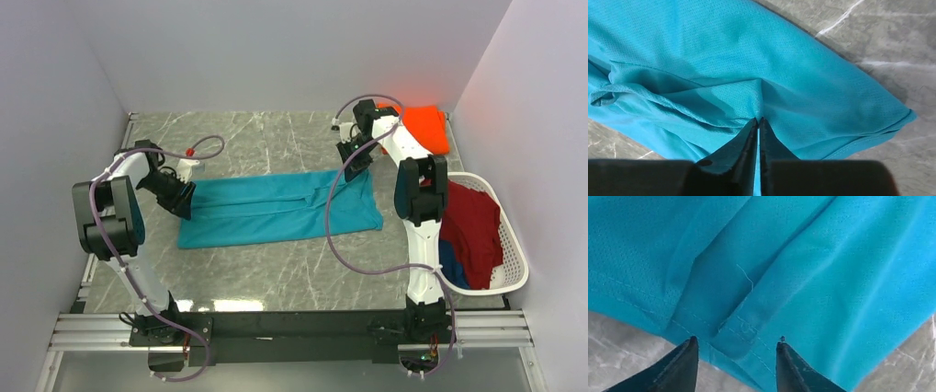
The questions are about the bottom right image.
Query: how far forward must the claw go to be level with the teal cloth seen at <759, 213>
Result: 0.041 meters
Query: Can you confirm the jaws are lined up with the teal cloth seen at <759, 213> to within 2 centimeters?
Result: nope
